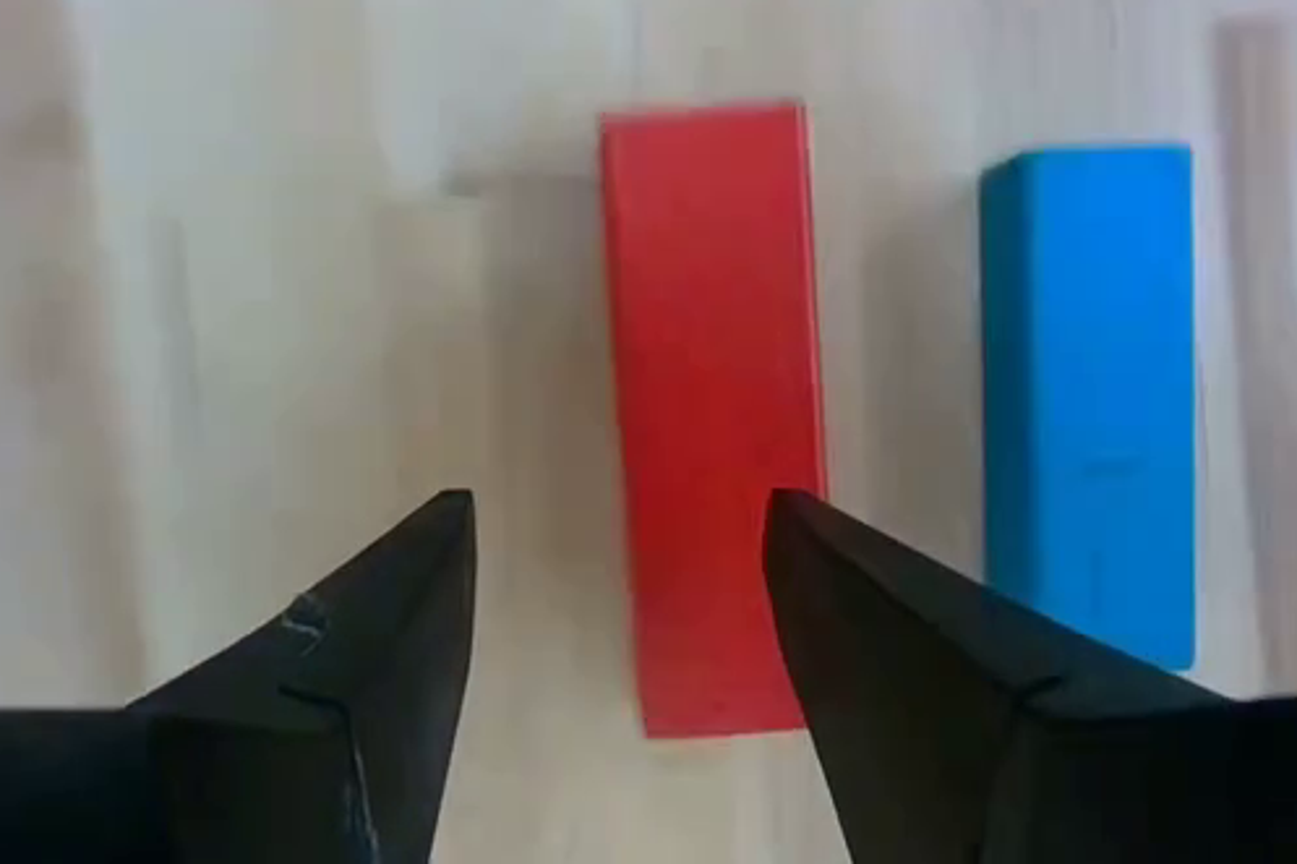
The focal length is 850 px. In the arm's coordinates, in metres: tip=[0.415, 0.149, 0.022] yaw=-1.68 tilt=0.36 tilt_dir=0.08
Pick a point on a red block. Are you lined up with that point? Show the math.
Red block: at (705, 168)
Spot straight below the gripper: (639, 521)
Offset right in the picture ~ 0.009 m
Offset up in the picture ~ 0.048 m
Picture right, in the arm's axes = (cos(yaw), sin(yaw)) = (cos(-1.68), sin(-1.68)) = (-0.109, -0.994)
Picture up, in the arm's axes = (-sin(yaw), cos(yaw)) = (0.994, -0.109)
Move = offset right * picture right + offset up * picture up = 0.009 * (-0.109, -0.994) + 0.048 * (0.994, -0.109) = (0.047, -0.014) m
Target = tip + move = (0.415, 0.149) + (0.047, -0.014) = (0.462, 0.135) m
Distance to move = sqrt(0.047**2 + (-0.014)**2) = 0.049 m
Lined up (within 0.02 m)? 0.049 >= 0.02, so no
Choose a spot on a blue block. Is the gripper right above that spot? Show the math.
Blue block: at (1089, 220)
Spot straight below the gripper: (639, 521)
Offset right in the picture ~ 0.065 m
Offset up in the picture ~ 0.042 m
Picture right, in the arm's axes = (cos(yaw), sin(yaw)) = (cos(-1.68), sin(-1.68)) = (-0.109, -0.994)
Picture up, in the arm's axes = (-sin(yaw), cos(yaw)) = (0.994, -0.109)
Move = offset right * picture right + offset up * picture up = 0.065 * (-0.109, -0.994) + 0.042 * (0.994, -0.109) = (0.035, -0.069) m
Target = tip + move = (0.415, 0.149) + (0.035, -0.069) = (0.450, 0.080) m
Distance to move = sqrt(0.035**2 + (-0.069)**2) = 0.077 m
Lined up (within 0.02 m)? 0.077 >= 0.02, so no
